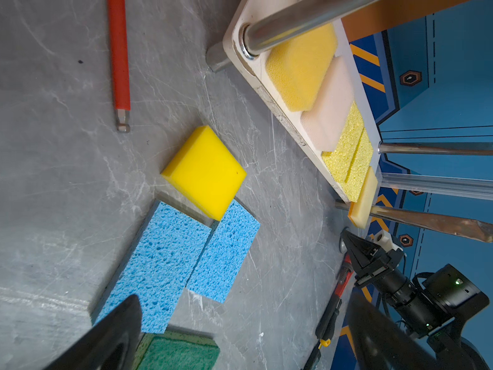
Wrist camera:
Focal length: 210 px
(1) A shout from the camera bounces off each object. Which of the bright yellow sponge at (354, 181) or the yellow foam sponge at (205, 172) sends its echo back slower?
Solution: the bright yellow sponge
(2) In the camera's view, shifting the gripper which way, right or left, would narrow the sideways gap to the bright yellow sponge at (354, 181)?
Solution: right
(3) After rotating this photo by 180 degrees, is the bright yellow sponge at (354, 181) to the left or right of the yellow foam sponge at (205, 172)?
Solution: left
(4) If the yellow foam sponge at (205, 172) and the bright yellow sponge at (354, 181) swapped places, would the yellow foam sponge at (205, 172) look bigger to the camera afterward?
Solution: no
